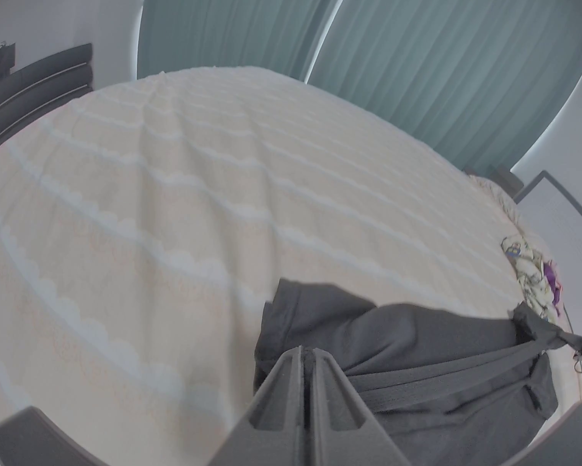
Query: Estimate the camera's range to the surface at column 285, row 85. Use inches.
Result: I'd estimate 28.5 inches.
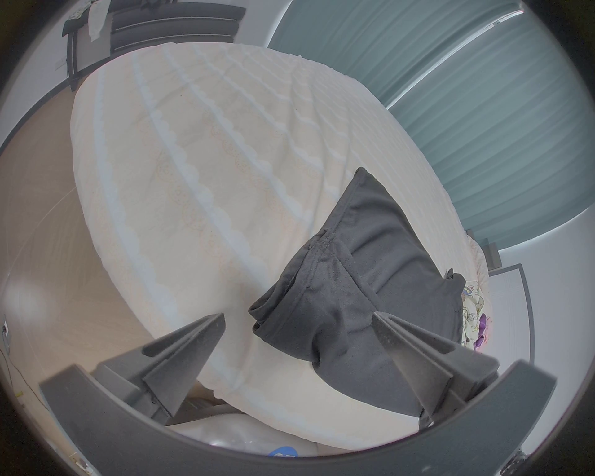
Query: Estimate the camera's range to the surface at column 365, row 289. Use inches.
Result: I'd estimate 7.2 inches.
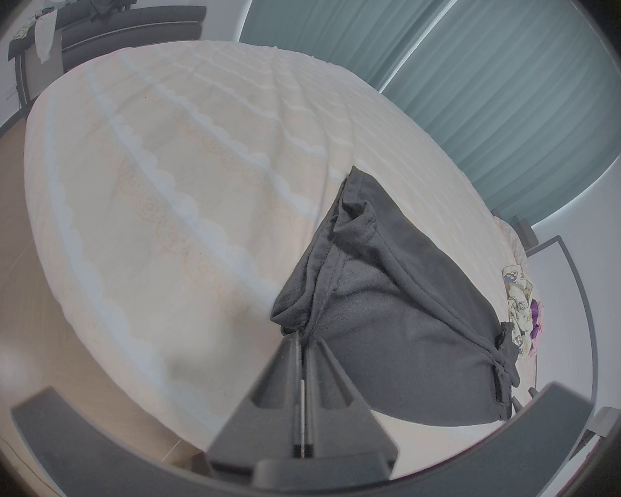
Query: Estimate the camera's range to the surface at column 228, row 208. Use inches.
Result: I'd estimate 4.8 inches.
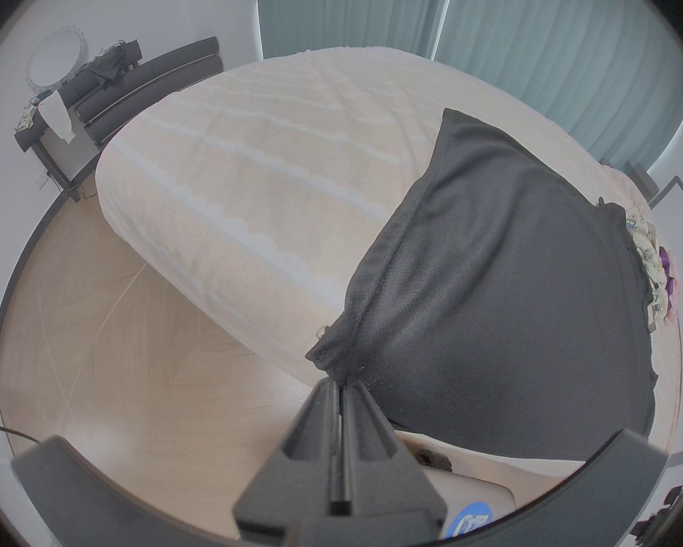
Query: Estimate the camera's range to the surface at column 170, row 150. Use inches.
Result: I'd estimate 7.5 inches.
